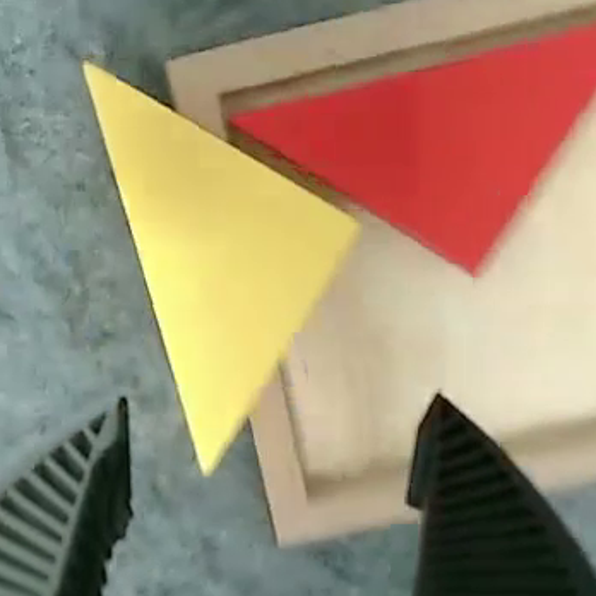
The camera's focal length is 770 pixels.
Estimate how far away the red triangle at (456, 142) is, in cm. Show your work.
Real size ≈ 4.4 cm
Endpoints: (437, 66), (486, 255)
Apparent size = √((486 - 437)² + (255 - 66)²) = 195 px
Depth = focal length · real size / apparent size = 770 · 4.4 / 195 = 17.4 cm
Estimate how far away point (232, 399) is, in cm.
16.5
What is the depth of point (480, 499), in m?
0.10
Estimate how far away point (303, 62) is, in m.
0.17
